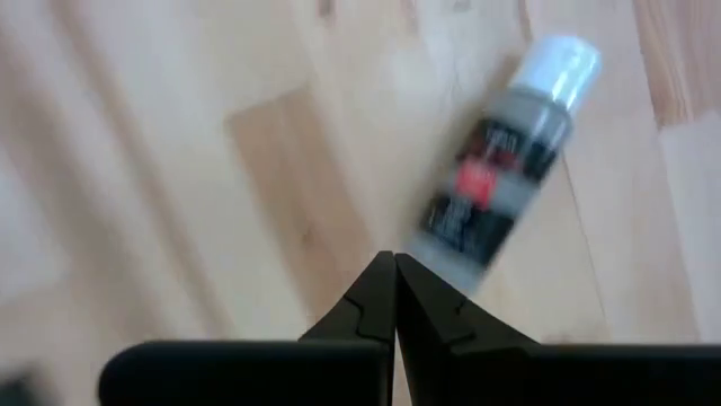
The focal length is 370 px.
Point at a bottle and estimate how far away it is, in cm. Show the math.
Position in the image: (503, 164)
Edge pixels: (469, 133), (543, 179)
Apparent size = √((543 − 469)² + (179 − 133)²) = 87 px
Physical size ≈ 3.3 cm
Distance = focal length × physical size ÷ apparent size = 370 × 3.3 ÷ 87 = 14.0 cm
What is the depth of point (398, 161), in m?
0.157
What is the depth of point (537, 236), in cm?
16.8
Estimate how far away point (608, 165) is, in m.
0.164
